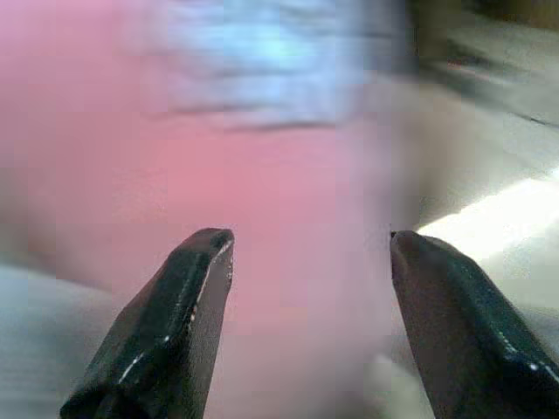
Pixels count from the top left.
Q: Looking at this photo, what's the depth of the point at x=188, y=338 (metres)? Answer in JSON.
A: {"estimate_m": 0.062}
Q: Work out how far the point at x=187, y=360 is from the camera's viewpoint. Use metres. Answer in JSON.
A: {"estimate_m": 0.063}
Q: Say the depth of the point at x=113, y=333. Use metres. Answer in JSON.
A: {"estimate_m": 0.062}
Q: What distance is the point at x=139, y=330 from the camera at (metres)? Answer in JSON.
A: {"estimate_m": 0.061}
